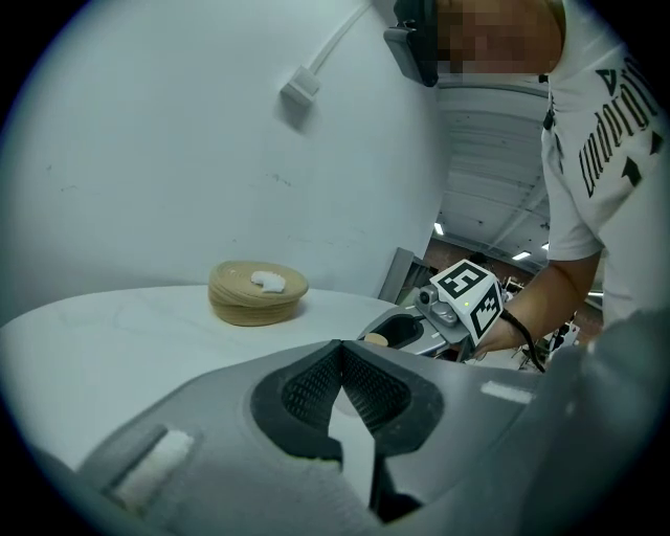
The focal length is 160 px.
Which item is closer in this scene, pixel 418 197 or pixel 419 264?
pixel 418 197

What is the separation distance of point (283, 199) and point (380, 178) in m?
0.510

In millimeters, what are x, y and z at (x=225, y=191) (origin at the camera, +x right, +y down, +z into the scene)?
(-266, -178, 310)

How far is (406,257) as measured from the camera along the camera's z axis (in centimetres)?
109.3

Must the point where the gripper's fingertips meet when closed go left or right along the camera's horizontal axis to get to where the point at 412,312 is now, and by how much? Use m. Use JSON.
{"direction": "right", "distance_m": 0.102}

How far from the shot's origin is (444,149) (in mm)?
1271

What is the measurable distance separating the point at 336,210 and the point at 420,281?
1437 millimetres

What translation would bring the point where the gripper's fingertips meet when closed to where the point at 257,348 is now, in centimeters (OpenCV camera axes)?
(-15.2, 9.5, 13.7)

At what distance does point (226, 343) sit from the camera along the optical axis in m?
0.223

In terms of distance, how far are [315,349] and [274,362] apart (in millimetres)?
27

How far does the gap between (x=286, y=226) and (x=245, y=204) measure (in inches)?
5.42

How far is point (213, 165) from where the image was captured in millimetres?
267

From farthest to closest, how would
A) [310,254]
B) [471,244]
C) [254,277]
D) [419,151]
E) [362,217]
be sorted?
[471,244]
[419,151]
[362,217]
[310,254]
[254,277]

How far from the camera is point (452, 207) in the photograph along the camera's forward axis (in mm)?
3219

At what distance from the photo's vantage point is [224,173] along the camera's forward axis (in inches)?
11.50

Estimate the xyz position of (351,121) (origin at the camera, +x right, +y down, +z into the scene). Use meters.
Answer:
(0.050, -0.525, 0.458)

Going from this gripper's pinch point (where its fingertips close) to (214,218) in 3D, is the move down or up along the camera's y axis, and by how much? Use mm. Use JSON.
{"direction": "up", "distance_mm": 167}

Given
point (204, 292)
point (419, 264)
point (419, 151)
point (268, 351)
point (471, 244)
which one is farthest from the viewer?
point (471, 244)

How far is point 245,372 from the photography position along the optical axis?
6.1 cm

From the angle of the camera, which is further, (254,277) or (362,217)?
(362,217)

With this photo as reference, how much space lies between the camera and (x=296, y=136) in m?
0.369

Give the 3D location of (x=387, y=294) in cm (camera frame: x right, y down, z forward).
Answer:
(38.5, 22.3, 116.5)

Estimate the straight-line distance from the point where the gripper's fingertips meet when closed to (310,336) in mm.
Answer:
255

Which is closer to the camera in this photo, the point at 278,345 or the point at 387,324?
the point at 387,324

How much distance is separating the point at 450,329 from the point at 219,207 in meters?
0.495

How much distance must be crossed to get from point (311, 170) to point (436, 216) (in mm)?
1819

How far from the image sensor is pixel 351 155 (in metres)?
0.524
